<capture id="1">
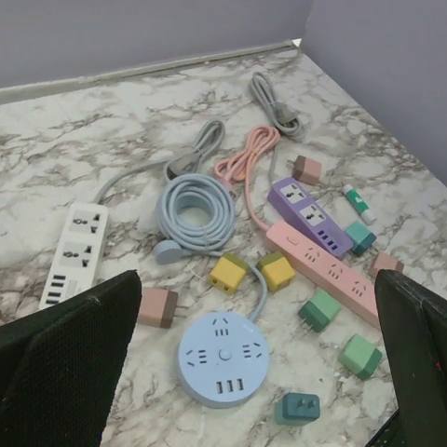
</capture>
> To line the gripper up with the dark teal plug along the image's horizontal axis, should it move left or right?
right
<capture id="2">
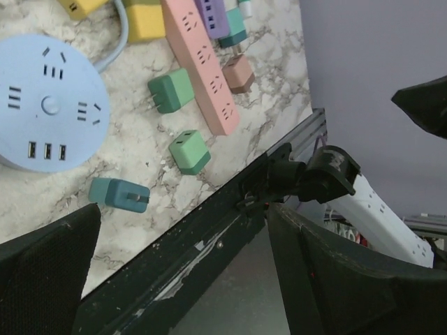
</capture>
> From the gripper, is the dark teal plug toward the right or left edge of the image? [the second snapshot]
left
